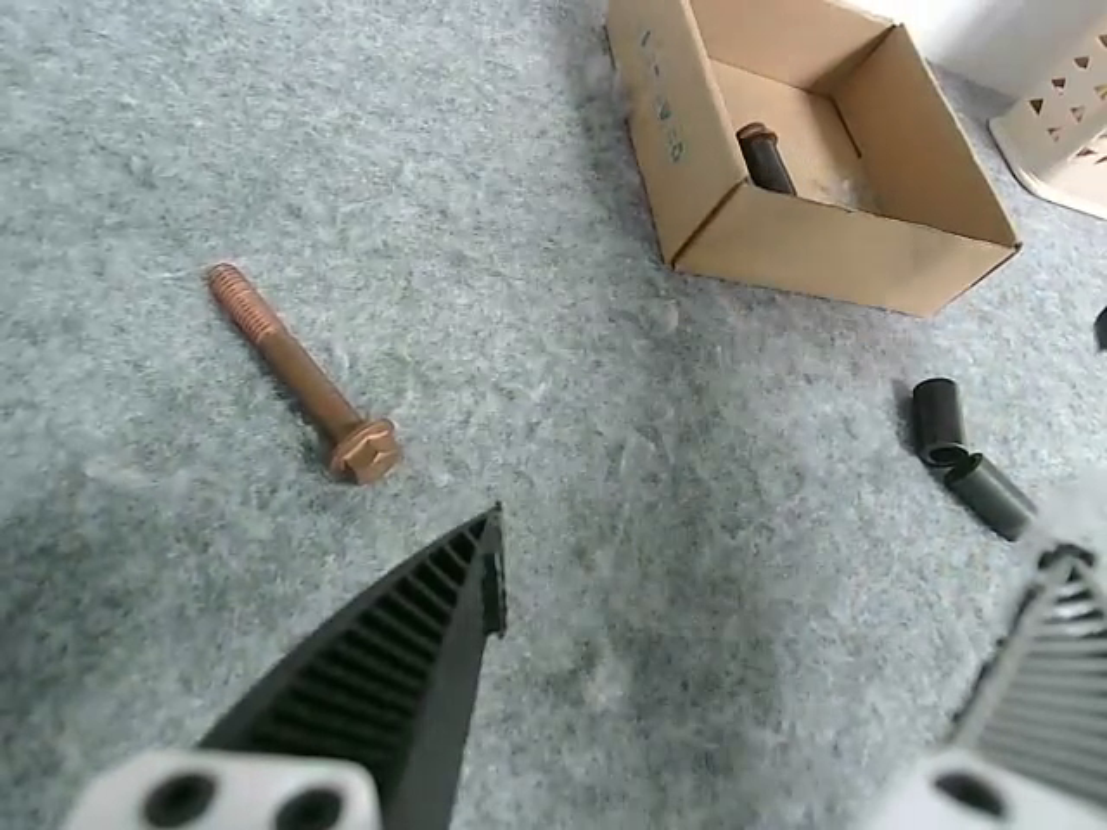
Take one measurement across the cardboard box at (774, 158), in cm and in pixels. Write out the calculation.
True size ≈ 15.9 cm
Endpoints: (635, 158), (976, 158)
Size in the image = 976 - 635 = 341 px
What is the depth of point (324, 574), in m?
0.195
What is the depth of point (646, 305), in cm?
29.3
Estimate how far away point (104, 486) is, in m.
0.184
